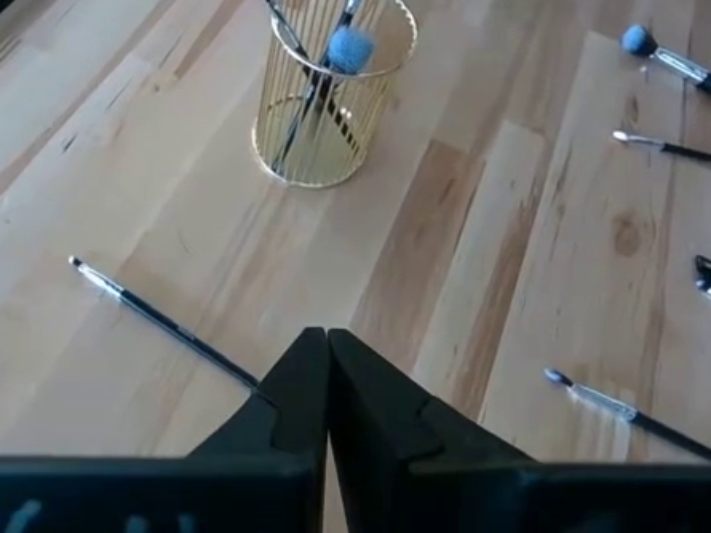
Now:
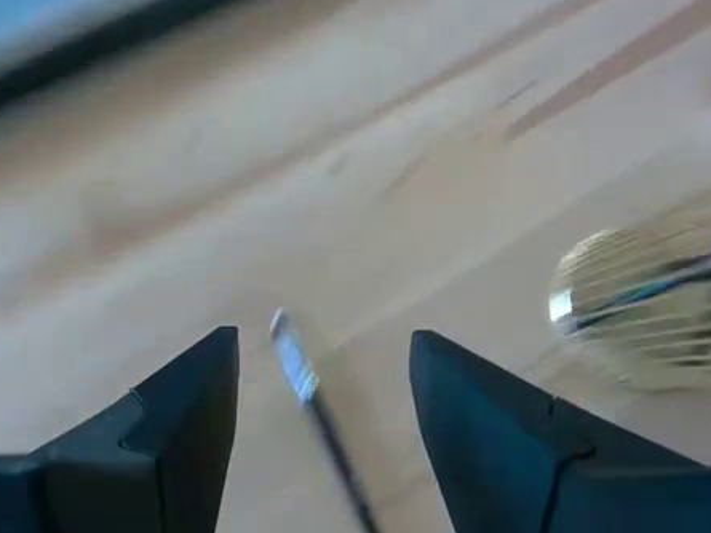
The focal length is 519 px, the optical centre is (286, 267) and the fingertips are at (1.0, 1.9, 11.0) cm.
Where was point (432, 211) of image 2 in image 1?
[150, 141]
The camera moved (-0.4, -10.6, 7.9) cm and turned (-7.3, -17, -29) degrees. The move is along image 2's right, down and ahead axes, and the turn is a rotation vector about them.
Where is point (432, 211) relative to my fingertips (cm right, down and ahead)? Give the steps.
Match in image 1: (150, 141)
Lens distortion: small
Corrected for the turn = (150, 141) rotated by (7.3, 17, 29) degrees = (395, 59)
Shift in y = 59 - 211 = -152 px
Pixels from centre = 59 - 267 = -208 px
Depth = (focal length × move down - pixels from centre × move ahead) / shift = (519 × (-10.6) - (-208) × 7.9) / (-152) = (-5501.4 - (-1643.2)) / (-152) = -3858.2 / (-152) = 25.4 cm
Right of the camera = (x - centre x) × depth / focal length = (432 - 286) × 25.4 / 519 = 7.1 cm
Down from the camera = (y - centre y) × depth / focal length = (211 - 267) × 25.4 / 519 = -2.7 cm
From the fingertips = (right, down, depth) - fingertips = (7.1, -2.7, 25.4) - (1.0, 1.9, 11.0) = (6.1, -4.6, 14.4) cm
Between the fingers? no
